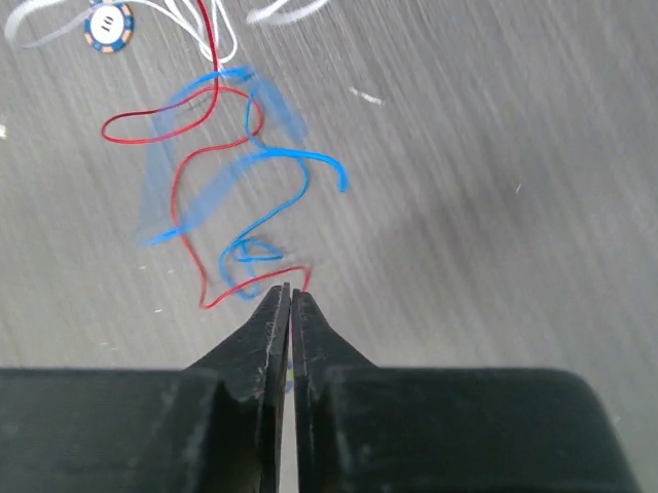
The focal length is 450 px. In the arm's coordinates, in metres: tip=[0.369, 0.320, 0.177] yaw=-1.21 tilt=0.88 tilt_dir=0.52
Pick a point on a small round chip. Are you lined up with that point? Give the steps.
Small round chip: at (108, 25)
Spot straight below the gripper: (336, 269)
Gap right in the picture ~ -0.172 m
Gap up in the picture ~ 0.179 m
Picture right, in the arm's axes = (cos(yaw), sin(yaw)) = (cos(-1.21), sin(-1.21)) = (0.353, -0.936)
Picture up, in the arm's axes = (-sin(yaw), cos(yaw)) = (0.936, 0.353)
Move = gap right * picture right + gap up * picture up = -0.172 * (0.353, -0.936) + 0.179 * (0.936, 0.353) = (0.107, 0.224) m
Target = tip + move = (0.369, 0.320) + (0.107, 0.224) = (0.476, 0.544) m
Length of the move = sqrt(0.107**2 + 0.224**2) = 0.248 m
Lined up (within 0.02 m)? 0.248 >= 0.02, so no
